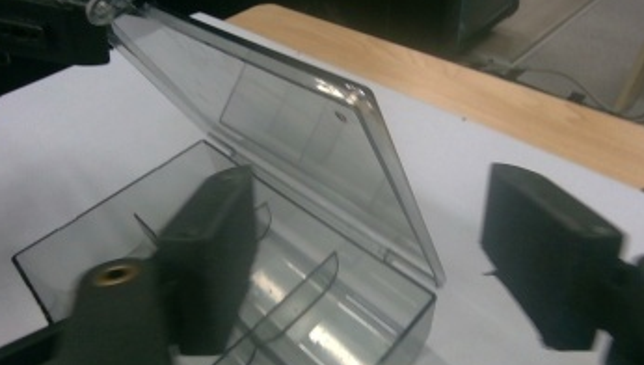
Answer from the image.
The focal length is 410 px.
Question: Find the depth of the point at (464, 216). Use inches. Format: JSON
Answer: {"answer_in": 10}

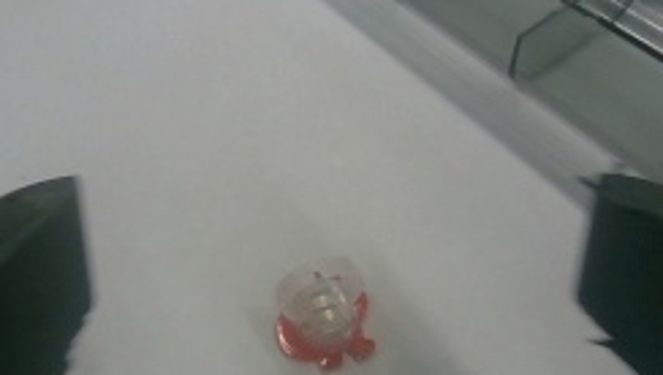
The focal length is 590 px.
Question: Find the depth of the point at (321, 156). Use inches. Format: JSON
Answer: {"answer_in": 7}

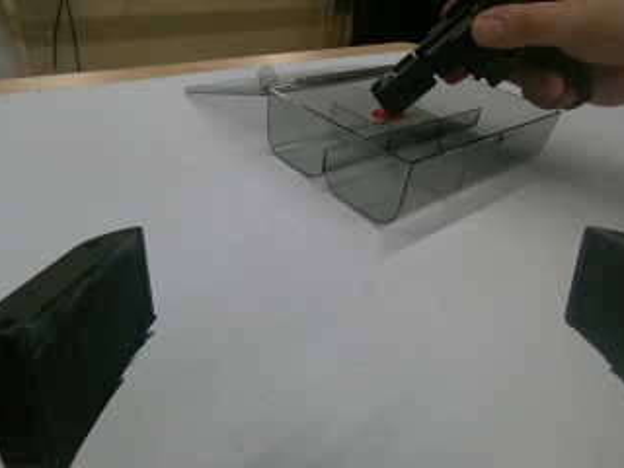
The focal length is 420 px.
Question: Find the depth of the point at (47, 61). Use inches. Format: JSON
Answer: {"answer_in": 51}

